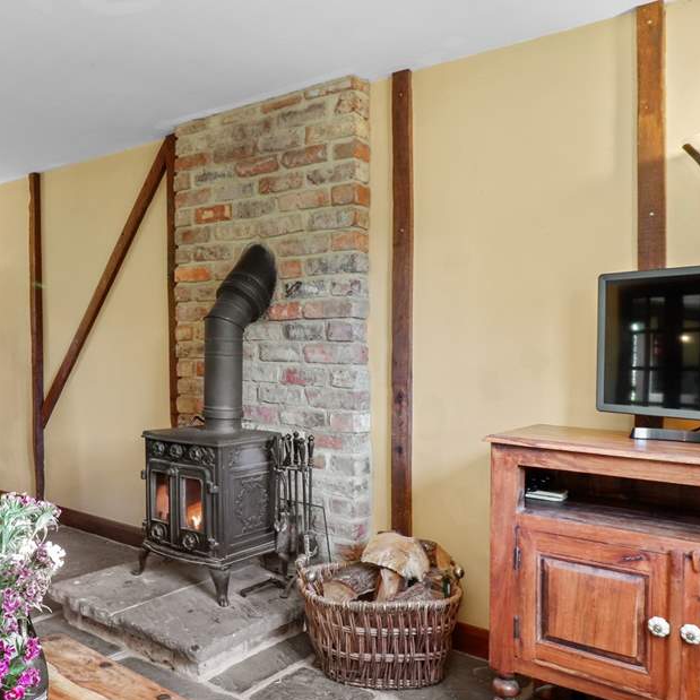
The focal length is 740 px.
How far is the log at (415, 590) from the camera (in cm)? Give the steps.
Edge pixels: (389, 600), (441, 591)
Actual span ≈ 18.2 cm
Span in the image = √((441 − 389)² + (600 − 591)²) = 53 px
Depth = focal length × actual span / span in the image = 740 × 18.2 / 53 = 254.1 cm
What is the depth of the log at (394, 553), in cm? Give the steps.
Edge pixels: (365, 542), (430, 568)
Actual span ≈ 25.0 cm
Span in the image = √((430 − 365)² + (568 − 542)²) = 70 px
Depth = focal length × actual span / span in the image = 740 × 25.0 / 70 = 264.3 cm
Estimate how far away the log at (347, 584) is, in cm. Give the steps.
Edge pixels: (322, 583), (380, 580)
Actual span ≈ 21.4 cm
Span in the image = √((380 − 322)² + (583 − 580)²) = 58 px
Depth = focal length × actual span / span in the image = 740 × 21.4 / 58 = 273.0 cm
